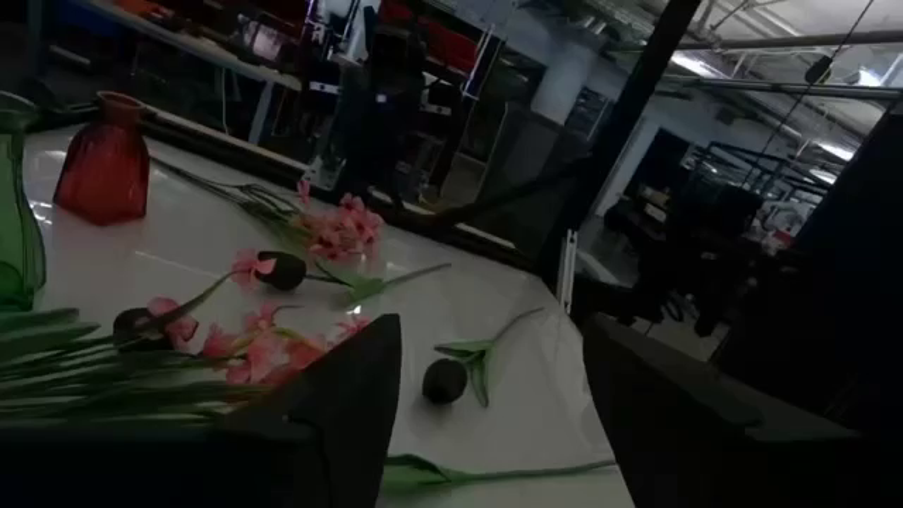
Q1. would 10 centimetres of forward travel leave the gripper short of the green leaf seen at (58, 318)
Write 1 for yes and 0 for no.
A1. 1

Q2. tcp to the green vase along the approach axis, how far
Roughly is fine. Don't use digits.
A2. Eighteen centimetres

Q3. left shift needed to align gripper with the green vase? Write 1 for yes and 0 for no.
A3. 1

